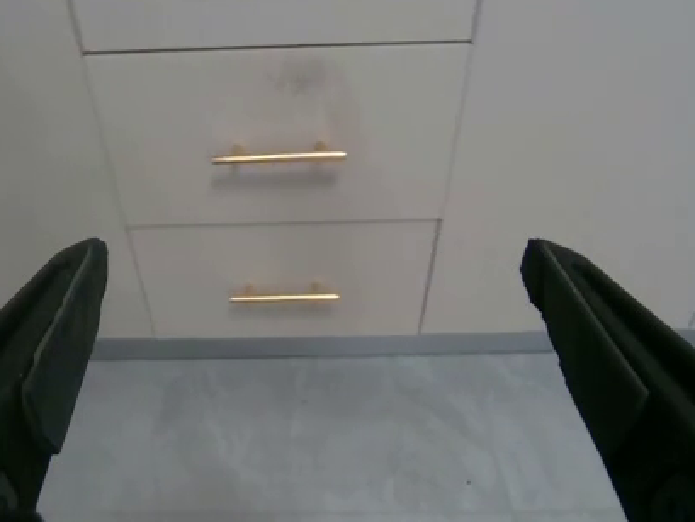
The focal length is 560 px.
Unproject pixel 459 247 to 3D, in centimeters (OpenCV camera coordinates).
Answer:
(15.1, -1.8, 78.8)

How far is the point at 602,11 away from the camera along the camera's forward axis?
588mm

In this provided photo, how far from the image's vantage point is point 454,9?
0.570m

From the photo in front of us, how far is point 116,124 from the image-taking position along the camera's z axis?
0.607m

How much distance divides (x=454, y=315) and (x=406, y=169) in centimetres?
29.1

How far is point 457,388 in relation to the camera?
0.876 meters

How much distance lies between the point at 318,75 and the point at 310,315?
0.384m

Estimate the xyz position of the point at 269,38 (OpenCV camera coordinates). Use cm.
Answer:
(-8.1, -22.9, 56.6)

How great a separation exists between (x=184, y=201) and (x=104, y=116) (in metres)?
0.141

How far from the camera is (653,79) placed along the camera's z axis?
25.47 inches

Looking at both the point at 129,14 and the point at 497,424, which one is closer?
the point at 129,14

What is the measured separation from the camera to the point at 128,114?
0.601m

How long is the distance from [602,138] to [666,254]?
243 mm

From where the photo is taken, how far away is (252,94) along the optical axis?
0.604m

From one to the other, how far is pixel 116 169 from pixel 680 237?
2.460 ft

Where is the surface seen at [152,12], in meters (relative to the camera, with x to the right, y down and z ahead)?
(-0.194, -0.247, 0.531)

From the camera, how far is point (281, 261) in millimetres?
769

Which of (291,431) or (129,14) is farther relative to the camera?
(291,431)

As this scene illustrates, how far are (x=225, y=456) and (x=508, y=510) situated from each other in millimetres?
384

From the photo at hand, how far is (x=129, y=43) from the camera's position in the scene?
0.550 m
